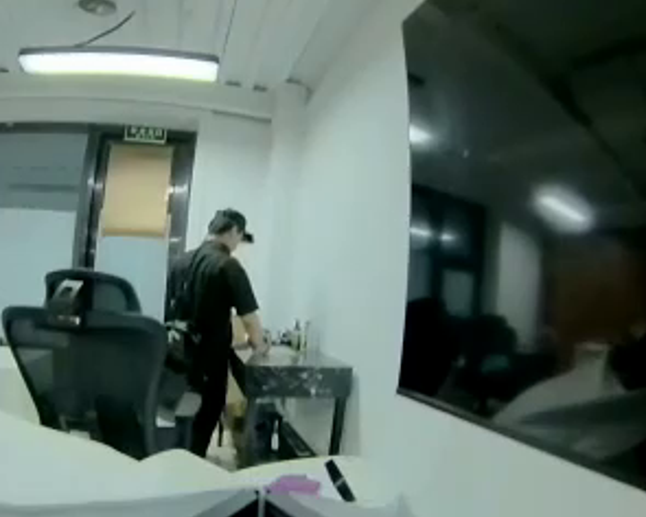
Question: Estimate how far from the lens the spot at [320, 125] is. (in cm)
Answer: 236.8

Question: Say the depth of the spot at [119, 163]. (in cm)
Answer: 267.5

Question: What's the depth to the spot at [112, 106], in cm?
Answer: 246.6

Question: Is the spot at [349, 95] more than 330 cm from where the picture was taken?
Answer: no

